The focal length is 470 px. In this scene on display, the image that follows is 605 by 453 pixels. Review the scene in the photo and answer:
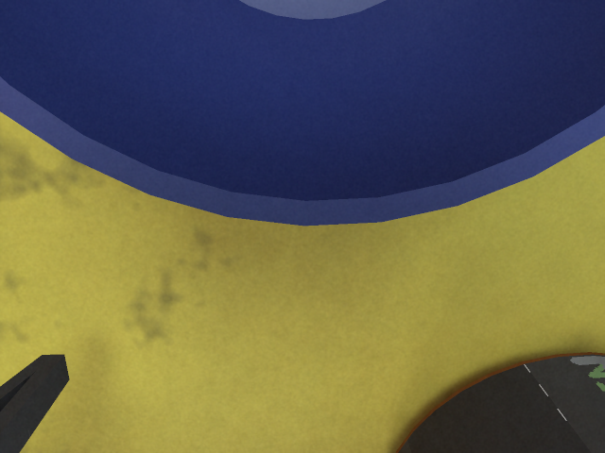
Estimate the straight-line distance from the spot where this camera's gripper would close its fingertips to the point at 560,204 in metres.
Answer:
0.053

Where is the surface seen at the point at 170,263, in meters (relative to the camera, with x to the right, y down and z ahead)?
(-0.027, 0.008, 0.098)

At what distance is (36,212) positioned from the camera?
9.4 cm

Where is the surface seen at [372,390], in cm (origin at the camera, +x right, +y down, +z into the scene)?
(1.6, 3.8, 11.1)

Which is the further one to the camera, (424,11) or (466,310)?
(466,310)

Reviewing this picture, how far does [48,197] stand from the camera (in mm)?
93

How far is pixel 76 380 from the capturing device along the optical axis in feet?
0.353

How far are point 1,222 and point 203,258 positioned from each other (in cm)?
4.0

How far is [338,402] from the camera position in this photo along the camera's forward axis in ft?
0.367

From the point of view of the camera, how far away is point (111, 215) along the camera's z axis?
94 mm

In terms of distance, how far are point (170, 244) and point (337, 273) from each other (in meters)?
0.035

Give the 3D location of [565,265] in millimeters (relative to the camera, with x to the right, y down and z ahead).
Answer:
(56, 8, 101)

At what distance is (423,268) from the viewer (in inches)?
3.95

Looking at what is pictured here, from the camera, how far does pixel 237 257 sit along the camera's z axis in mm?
98

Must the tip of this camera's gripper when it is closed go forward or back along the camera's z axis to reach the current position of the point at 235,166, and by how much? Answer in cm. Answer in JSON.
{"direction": "back", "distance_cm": 2.6}

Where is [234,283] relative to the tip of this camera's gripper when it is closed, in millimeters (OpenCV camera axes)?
(-24, -13, 16)

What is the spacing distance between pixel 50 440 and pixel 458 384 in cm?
9.8

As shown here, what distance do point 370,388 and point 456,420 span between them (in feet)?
0.065

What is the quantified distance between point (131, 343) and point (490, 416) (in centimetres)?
7.7

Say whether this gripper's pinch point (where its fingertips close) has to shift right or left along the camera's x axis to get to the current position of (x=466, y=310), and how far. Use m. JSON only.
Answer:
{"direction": "right", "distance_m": 0.026}

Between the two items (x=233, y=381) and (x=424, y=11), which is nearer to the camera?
(x=424, y=11)

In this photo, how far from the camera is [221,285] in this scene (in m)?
0.100

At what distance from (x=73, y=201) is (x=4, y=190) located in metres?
0.013

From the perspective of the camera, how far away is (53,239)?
96mm
